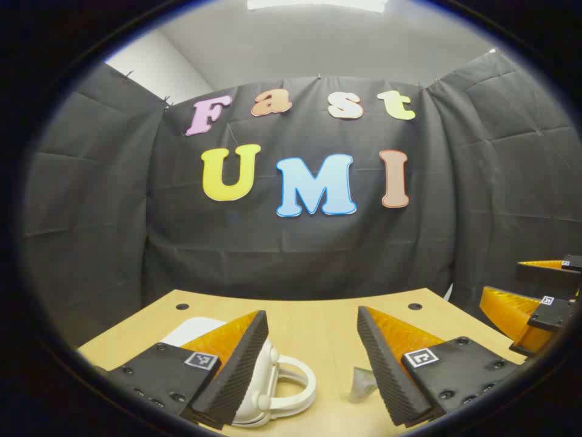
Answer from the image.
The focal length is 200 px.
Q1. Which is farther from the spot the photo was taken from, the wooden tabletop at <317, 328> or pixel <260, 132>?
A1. pixel <260, 132>

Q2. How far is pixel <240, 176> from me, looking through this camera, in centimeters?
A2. The depth is 102.0 centimeters.

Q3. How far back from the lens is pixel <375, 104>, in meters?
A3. I'd say 0.985 meters.

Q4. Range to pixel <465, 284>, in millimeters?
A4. Depth: 609 millimeters.

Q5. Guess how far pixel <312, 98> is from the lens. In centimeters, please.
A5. I'd estimate 102.8 centimeters.

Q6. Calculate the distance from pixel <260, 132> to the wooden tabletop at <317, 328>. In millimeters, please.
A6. The distance is about 1128 millimeters.

